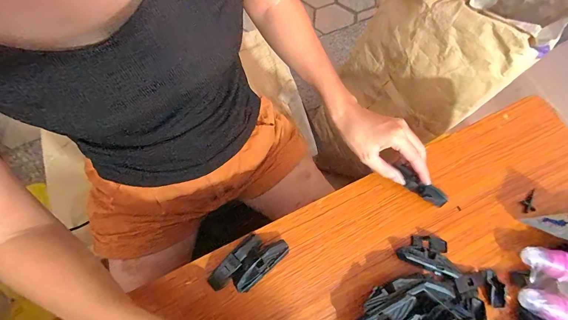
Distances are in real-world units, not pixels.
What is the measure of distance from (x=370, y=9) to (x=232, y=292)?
1409 mm

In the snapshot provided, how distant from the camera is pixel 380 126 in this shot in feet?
1.15

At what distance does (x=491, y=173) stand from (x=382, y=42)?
0.45 meters

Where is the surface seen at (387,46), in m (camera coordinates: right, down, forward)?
(0.252, -0.274, 0.718)

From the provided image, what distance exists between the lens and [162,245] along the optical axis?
0.52m

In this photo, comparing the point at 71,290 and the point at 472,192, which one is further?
the point at 472,192

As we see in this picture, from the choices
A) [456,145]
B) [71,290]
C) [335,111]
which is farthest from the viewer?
[456,145]

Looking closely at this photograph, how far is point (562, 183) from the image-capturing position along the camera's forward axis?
392 millimetres

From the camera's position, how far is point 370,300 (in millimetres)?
314

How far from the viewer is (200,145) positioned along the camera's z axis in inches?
17.83

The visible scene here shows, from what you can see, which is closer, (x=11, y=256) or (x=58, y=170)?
(x=11, y=256)

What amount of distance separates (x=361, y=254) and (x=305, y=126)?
1.378 ft

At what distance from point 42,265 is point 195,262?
0.460ft

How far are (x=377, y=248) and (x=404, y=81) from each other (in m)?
0.48

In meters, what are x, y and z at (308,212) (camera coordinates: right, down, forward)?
(0.030, 0.066, 0.372)

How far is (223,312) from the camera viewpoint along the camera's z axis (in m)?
0.33

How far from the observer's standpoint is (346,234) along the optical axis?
0.37 metres

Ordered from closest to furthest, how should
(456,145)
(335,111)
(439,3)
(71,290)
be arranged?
1. (71,290)
2. (335,111)
3. (456,145)
4. (439,3)

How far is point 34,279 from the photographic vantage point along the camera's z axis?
263mm

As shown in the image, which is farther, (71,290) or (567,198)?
(567,198)

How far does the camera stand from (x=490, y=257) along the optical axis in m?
0.37

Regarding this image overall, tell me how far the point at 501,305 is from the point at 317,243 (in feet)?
0.72

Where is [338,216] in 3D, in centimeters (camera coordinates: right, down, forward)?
(6.8, 7.1, 37.2)
